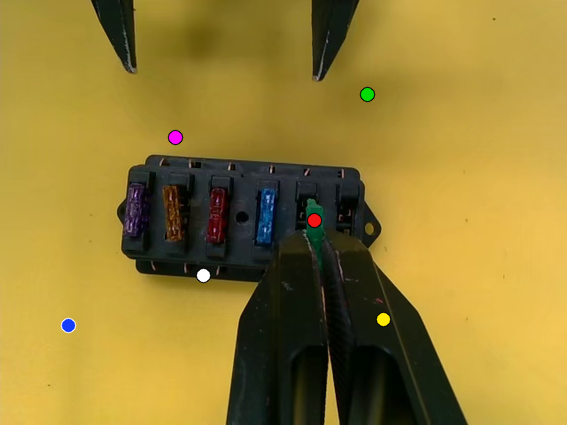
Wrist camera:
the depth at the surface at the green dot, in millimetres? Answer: 157
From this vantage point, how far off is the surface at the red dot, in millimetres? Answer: 98
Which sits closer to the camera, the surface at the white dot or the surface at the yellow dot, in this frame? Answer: surface at the yellow dot
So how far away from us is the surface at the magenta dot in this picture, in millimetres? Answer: 154
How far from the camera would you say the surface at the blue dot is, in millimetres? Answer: 147
